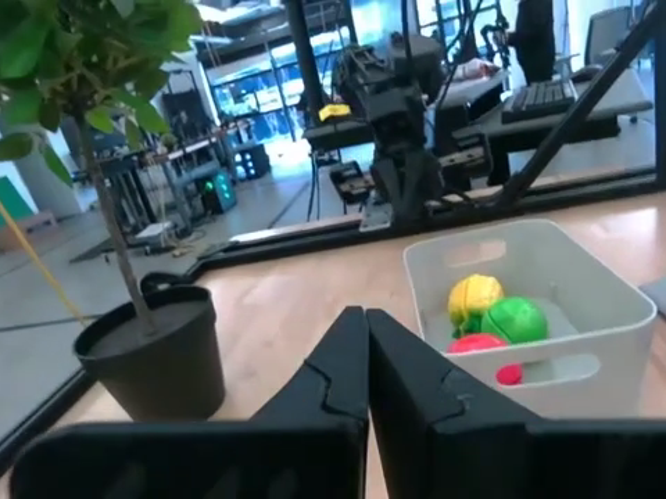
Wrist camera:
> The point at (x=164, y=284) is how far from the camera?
28 inches
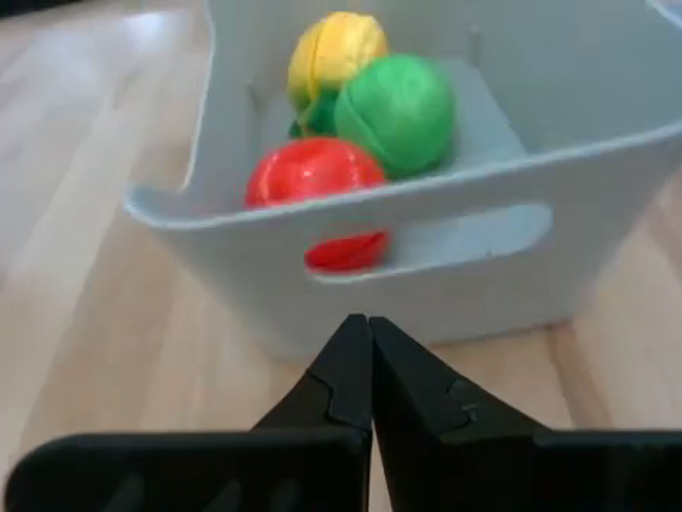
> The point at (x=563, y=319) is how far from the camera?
6 inches
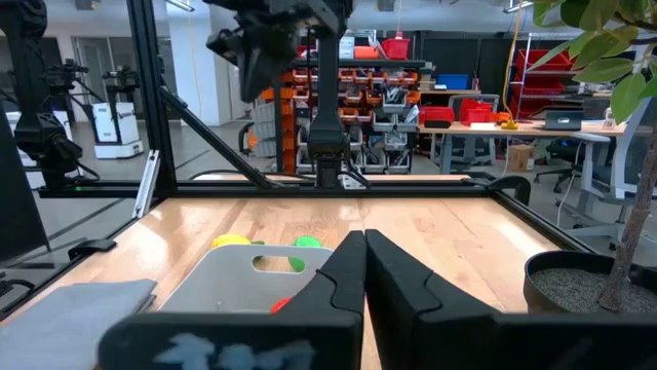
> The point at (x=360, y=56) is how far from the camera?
82 inches
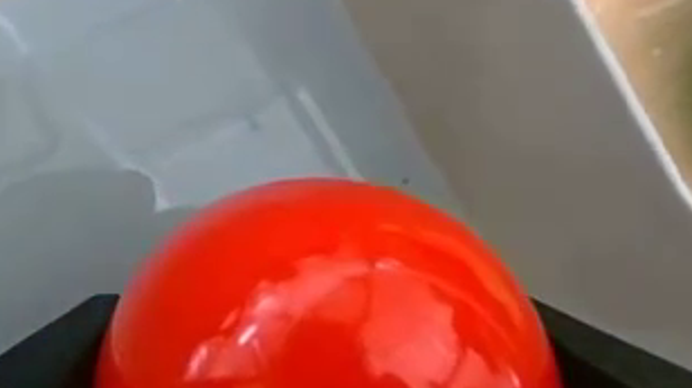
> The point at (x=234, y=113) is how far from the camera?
5 inches
